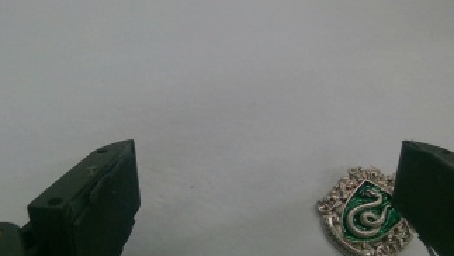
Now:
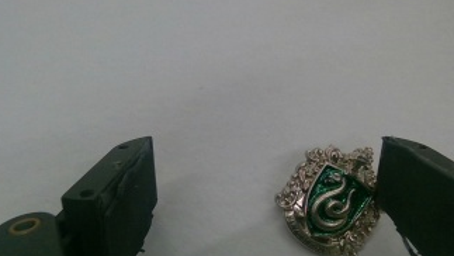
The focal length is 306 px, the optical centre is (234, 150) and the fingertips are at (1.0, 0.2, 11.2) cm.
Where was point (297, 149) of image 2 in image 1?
[338, 163]
